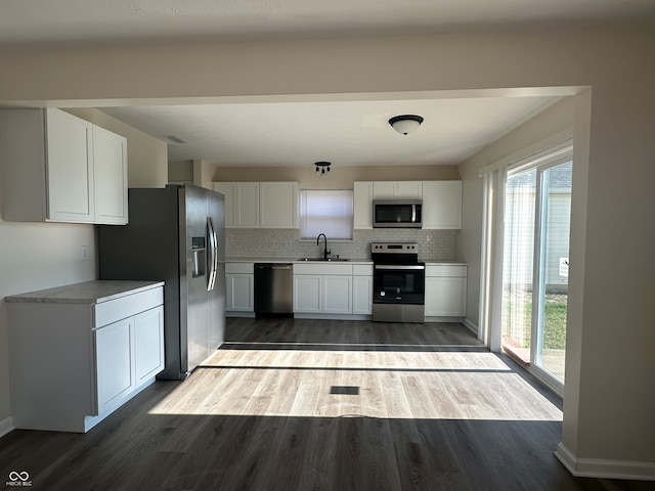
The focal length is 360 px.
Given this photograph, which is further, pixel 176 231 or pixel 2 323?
pixel 176 231

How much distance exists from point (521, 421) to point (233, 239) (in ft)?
15.9

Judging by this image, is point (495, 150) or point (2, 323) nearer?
point (2, 323)

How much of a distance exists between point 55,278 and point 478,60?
3251 millimetres

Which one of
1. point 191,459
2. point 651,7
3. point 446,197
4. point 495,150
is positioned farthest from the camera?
point 446,197

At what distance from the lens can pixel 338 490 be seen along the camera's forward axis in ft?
6.22

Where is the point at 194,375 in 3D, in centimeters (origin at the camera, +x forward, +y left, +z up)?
(337, 124, -122)

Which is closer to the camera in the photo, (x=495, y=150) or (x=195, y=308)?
(x=195, y=308)

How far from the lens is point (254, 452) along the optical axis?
7.31 ft

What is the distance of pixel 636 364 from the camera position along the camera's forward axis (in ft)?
6.54

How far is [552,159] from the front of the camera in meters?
3.10

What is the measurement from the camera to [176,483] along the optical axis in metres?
1.95

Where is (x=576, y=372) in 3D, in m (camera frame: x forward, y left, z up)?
(2.06, -1.42, -0.73)

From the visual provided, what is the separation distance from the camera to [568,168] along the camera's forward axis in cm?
294

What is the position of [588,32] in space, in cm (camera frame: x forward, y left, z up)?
(191, -138, 113)

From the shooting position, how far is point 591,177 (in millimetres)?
1971

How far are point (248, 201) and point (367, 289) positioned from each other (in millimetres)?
2337

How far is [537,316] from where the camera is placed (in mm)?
3375

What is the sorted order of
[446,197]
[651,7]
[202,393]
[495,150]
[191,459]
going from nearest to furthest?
[651,7], [191,459], [202,393], [495,150], [446,197]

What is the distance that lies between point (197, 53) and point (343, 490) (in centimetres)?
253

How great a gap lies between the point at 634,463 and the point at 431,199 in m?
3.99

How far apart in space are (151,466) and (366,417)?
141cm

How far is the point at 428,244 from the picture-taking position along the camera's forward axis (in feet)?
19.2
